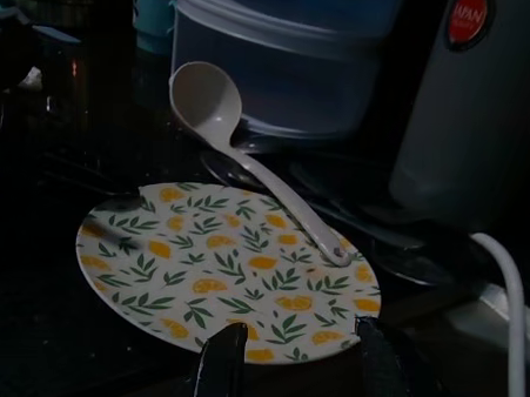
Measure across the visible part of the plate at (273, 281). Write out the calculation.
Physical span ~ 19.9 cm
Opposite edges: (77, 242), (380, 303)
Span in pixels = sqrt((380 - 77)**2 + (303 - 242)**2) = 309 px
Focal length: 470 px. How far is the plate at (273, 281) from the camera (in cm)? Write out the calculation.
Distance = focal length * physical span / span in pixels = 470 * 19.9 / 309 = 30.3 cm
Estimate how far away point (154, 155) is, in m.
0.440
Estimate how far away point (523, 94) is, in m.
0.348
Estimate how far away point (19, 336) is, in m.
0.246
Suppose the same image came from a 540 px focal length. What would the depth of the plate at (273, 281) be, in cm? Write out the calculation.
Distance = focal length * physical span / span in pixels = 540 * 19.9 / 309 = 34.8 cm
